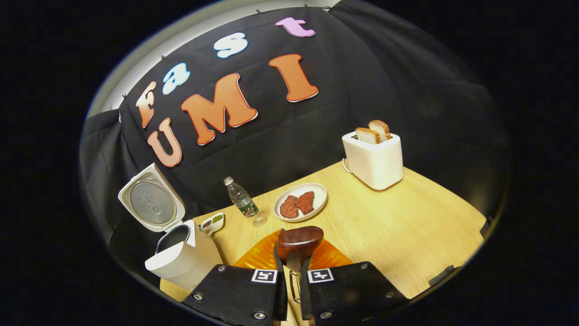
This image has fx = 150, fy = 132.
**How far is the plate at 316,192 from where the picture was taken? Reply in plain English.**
0.509 meters.

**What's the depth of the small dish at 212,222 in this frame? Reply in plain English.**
0.579 meters or so.

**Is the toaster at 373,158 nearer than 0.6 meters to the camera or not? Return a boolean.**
true

